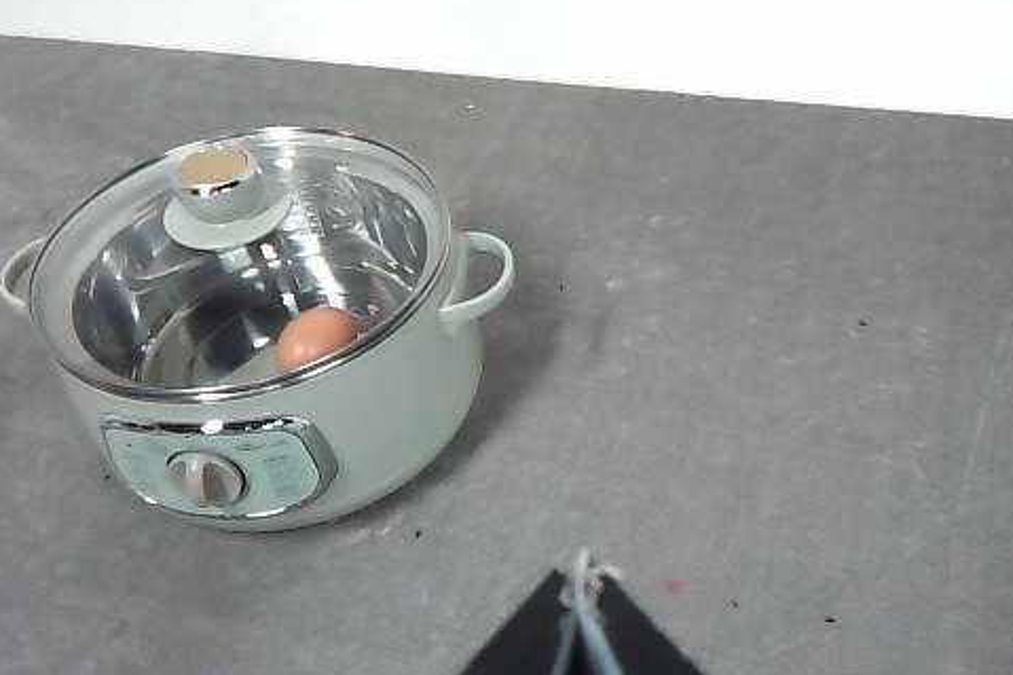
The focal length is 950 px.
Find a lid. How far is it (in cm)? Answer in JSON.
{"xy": [170, 284], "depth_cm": 59.5}
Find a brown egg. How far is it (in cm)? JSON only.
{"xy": [320, 331], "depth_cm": 59.0}
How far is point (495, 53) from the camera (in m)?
0.897
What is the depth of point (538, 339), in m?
0.677
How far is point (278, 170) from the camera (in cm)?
58.3
